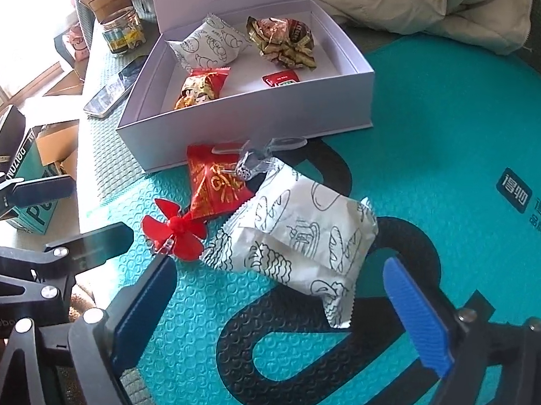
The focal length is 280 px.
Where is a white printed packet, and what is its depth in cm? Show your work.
Pixel: (301, 234)
Endpoints: (279, 282), (326, 187)
Size in pixels = √((326 − 279)² + (282 − 187)²) = 106 px
True size ≈ 6.4 cm
Depth = focal length × true size / size in pixels = 280 × 6.4 / 106 = 16.9 cm
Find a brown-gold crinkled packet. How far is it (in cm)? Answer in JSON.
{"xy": [283, 41], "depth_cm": 28.3}
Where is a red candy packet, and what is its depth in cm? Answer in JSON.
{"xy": [217, 191], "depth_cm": 20.3}
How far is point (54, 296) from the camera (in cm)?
7.2
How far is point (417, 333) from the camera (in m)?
0.071
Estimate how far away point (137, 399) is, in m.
0.142
